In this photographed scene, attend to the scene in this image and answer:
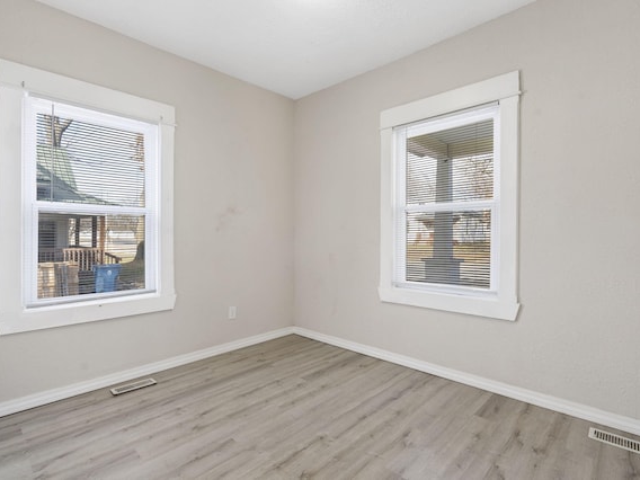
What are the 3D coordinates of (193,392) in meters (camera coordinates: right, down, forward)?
(-0.94, 1.14, 2.65)

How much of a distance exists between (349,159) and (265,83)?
48.0 inches

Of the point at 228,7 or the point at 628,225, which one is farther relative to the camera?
the point at 228,7

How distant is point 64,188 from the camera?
8.70 ft

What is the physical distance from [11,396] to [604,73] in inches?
171

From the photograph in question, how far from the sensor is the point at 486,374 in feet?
8.95

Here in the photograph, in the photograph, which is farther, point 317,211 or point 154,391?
point 317,211

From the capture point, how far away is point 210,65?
11.1 ft

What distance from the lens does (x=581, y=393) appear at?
2.30m

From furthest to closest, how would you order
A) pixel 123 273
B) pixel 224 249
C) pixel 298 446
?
pixel 224 249 > pixel 123 273 > pixel 298 446

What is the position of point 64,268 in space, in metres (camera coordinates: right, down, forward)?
(-1.92, 0.22, 2.69)

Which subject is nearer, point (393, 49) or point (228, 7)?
point (228, 7)

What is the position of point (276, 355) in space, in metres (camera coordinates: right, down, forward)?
(-0.42, 1.12, 3.46)

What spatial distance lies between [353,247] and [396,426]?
181cm

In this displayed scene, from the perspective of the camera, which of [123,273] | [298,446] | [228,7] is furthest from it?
[123,273]

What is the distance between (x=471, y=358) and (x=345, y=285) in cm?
138

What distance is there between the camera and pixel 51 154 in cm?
259

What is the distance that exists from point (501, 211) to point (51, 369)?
11.3ft

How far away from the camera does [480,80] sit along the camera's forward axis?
2.75m

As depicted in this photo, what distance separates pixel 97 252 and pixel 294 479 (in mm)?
2256

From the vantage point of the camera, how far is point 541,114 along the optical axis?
2.46m

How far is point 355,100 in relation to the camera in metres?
3.63

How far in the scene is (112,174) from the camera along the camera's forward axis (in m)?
2.91
